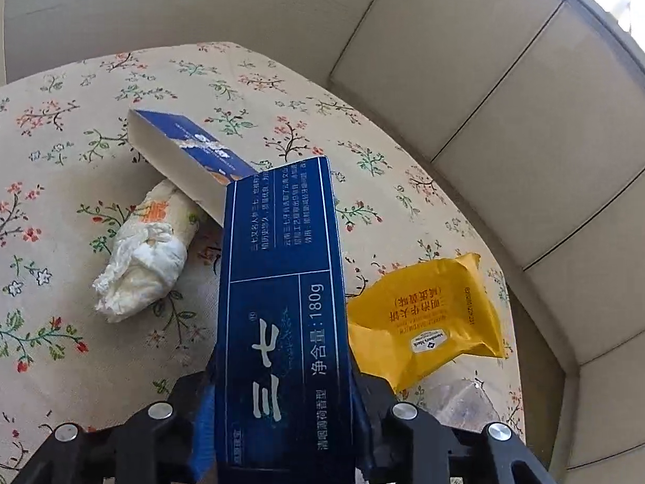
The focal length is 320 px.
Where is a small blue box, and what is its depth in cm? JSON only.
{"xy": [284, 418], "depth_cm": 8.4}
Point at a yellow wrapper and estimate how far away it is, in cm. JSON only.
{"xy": [427, 313], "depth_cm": 18.8}
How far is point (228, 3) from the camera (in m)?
0.43
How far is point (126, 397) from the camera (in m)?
0.13
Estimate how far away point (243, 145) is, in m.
0.23
